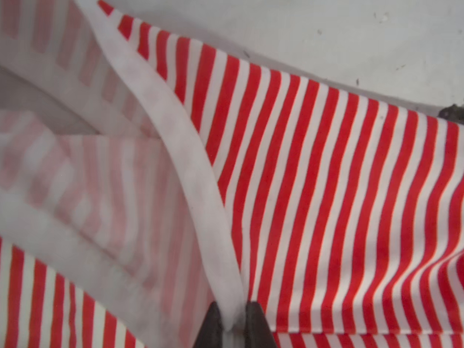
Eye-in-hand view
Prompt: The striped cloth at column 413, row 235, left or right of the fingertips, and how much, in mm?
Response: right by 79

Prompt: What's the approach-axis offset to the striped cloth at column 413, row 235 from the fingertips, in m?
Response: 0.025

